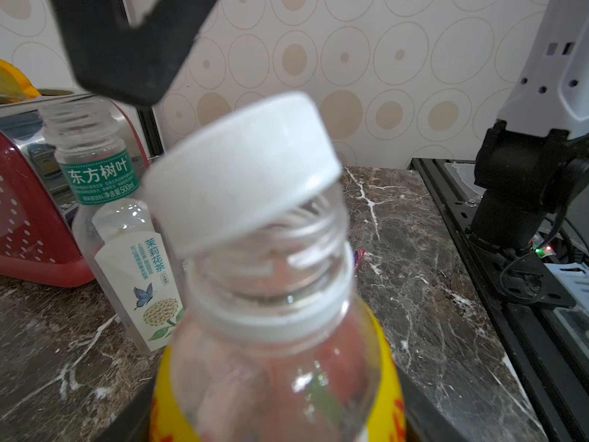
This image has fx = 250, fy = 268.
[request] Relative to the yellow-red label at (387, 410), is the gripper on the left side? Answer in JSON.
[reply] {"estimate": true}
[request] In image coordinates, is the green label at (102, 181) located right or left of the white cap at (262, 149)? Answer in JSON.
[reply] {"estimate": "left"}
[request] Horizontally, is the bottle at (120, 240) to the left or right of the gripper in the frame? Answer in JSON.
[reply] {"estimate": "left"}
